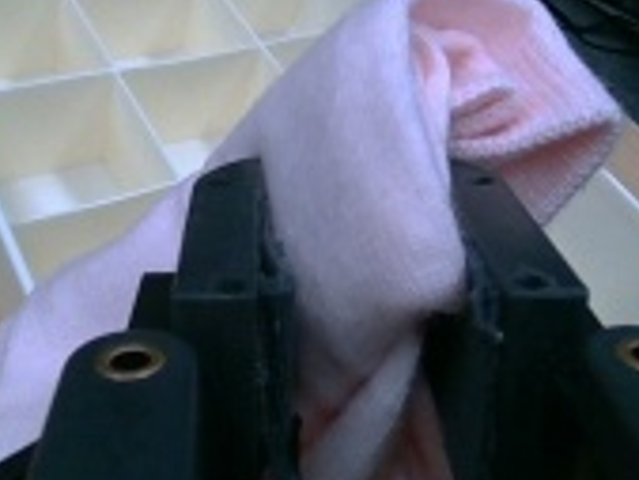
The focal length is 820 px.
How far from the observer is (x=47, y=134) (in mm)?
297

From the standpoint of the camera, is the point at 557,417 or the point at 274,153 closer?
the point at 557,417

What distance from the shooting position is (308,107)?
9.5cm

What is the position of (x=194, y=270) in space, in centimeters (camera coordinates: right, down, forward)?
(-1.2, 0.3, 7.7)

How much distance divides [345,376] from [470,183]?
0.088ft

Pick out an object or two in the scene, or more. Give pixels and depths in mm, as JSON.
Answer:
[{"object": "pink sock", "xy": [383, 153], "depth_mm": 88}]

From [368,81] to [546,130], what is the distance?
0.028 meters

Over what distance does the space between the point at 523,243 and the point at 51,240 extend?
0.200 metres

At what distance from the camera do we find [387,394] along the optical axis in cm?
8.9

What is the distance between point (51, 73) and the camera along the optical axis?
0.343m

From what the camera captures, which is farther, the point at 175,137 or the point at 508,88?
the point at 175,137

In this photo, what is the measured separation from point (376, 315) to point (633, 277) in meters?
0.218

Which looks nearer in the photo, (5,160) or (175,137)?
(5,160)

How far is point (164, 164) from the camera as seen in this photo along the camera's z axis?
0.274 metres

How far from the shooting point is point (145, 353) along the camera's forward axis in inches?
2.75

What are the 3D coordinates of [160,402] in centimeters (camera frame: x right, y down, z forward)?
(-1.2, 1.2, 6.4)

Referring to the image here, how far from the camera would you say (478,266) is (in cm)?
8.1

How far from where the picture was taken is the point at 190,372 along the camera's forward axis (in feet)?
0.220
